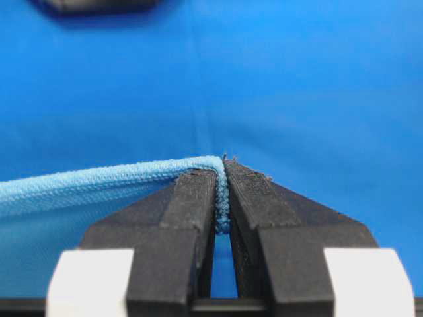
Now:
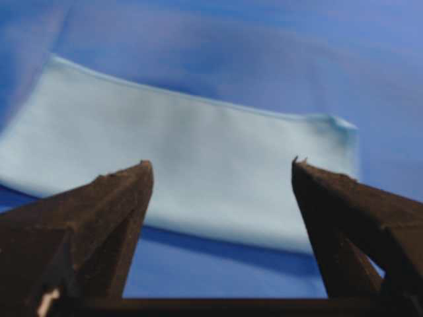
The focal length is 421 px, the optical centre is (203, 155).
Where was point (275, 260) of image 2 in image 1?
out of view
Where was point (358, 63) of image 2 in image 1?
[272, 129]
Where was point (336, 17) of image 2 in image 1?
[231, 49]
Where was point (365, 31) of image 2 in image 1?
[275, 63]
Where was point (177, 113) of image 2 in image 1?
out of view
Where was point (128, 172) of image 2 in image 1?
on the gripper
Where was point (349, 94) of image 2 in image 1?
hidden
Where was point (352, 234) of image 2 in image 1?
on the gripper
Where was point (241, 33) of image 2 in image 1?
[91, 125]
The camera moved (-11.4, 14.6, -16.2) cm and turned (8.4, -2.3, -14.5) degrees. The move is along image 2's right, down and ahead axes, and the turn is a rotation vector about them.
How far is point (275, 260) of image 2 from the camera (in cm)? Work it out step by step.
Match in image 1: out of view, so can't triangulate
Depth ≈ 31.9 cm
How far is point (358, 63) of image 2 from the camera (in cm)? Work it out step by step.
Match in image 1: (272, 129)
Lens distortion: small
Without the rotation = (272, 129) rotated by (-8.4, 2.3, 14.5) degrees = (286, 211)
Parallax in y = 211 - 63 = 148 px
Pixels from centre = 211 - 155 = 56 px
Depth = (focal length * move down - pixels from centre * move ahead) / parallax = (421 * 14.6 - 56 * (-16.2)) / 148 = (6146.6 - (-907.2)) / 148 = 7053.8 / 148 = 47.7 cm
